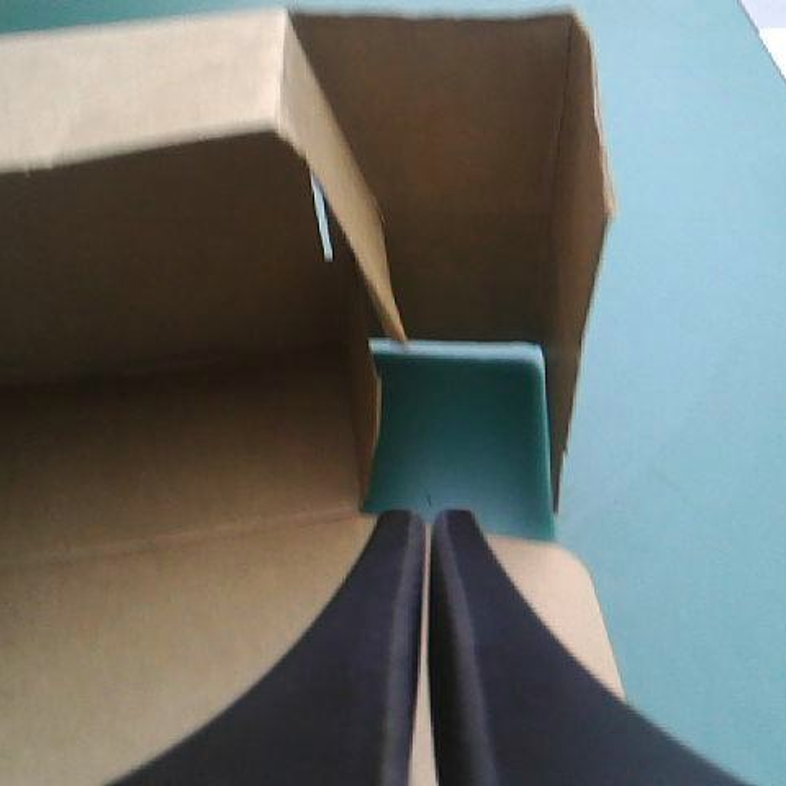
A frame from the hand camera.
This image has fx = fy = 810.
How far must the end effector move forward until its tips are level with the box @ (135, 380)? approximately 11.2 in
Left/right offset of the box with respect to the end effector? 5.8 in to the left
